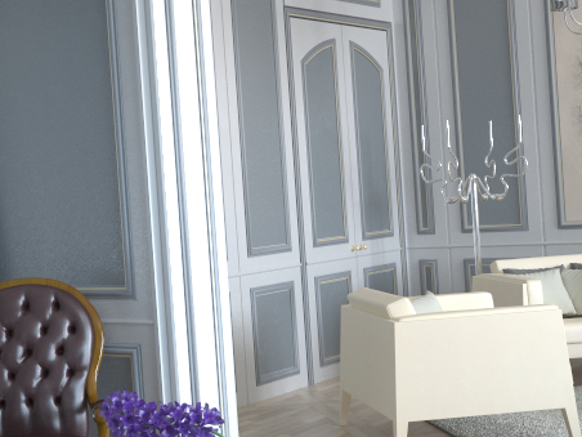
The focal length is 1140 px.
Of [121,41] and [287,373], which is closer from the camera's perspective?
[121,41]

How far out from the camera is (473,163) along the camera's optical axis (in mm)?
7043

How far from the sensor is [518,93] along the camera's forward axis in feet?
22.5

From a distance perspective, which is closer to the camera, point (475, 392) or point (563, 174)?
point (475, 392)

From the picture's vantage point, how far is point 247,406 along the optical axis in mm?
5743

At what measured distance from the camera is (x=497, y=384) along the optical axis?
4467 millimetres

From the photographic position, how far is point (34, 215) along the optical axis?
401 centimetres

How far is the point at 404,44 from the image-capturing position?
23.8ft

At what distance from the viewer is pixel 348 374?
505 centimetres

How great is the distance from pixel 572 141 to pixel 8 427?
4122 mm

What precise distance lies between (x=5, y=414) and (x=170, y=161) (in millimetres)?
984

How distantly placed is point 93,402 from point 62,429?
0.14 m

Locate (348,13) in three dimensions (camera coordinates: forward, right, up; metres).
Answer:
(6.81, 0.33, 1.20)

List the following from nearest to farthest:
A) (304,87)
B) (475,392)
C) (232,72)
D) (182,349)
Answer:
1. (182,349)
2. (475,392)
3. (232,72)
4. (304,87)

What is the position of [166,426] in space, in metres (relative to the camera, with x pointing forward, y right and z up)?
(2.63, -0.29, -0.48)

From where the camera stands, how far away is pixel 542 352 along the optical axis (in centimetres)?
451

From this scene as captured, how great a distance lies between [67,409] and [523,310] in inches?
72.8

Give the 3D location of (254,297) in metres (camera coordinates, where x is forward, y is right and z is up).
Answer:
(5.87, -0.19, -0.40)

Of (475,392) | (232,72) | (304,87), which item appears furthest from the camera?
(304,87)

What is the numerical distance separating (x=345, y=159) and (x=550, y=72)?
1253 mm

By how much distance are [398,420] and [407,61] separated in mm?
3345

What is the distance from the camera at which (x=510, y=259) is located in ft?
20.6
